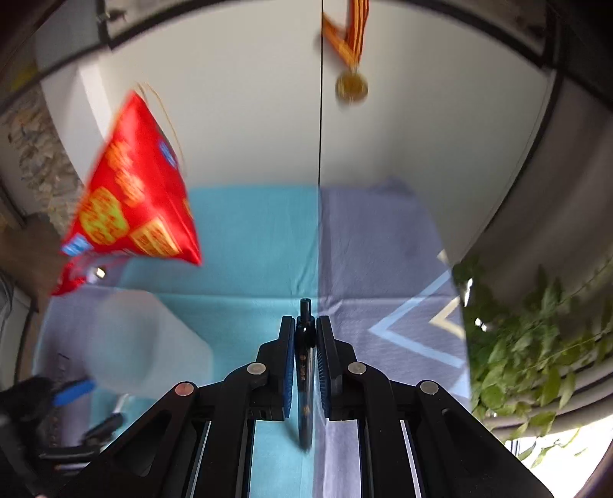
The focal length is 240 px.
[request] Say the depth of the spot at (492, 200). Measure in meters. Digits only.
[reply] 0.499
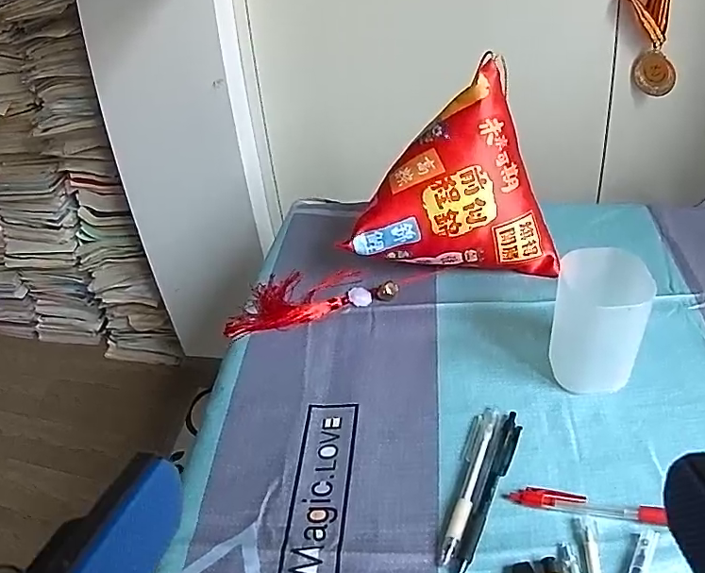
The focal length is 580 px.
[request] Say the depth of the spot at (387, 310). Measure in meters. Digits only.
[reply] 0.530
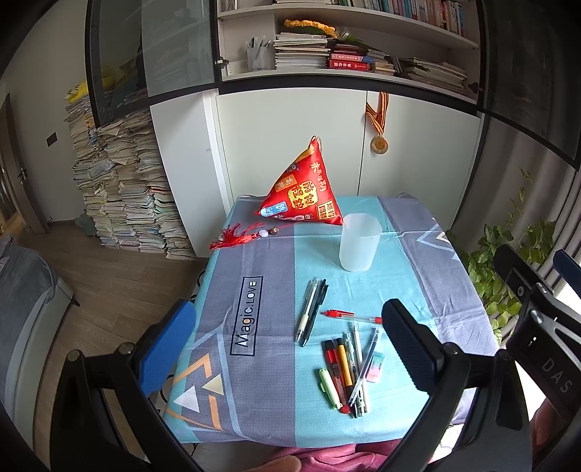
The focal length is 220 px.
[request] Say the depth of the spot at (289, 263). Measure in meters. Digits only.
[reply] 0.456
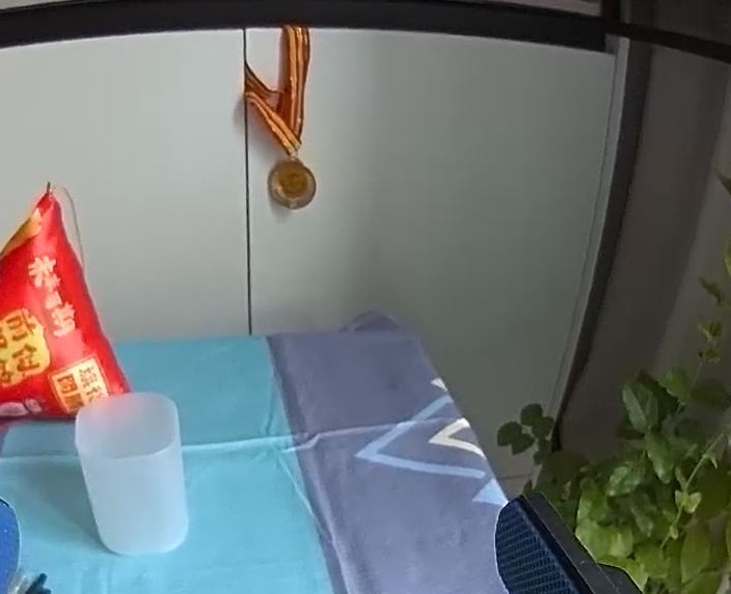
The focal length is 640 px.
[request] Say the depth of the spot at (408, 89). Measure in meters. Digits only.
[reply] 0.799
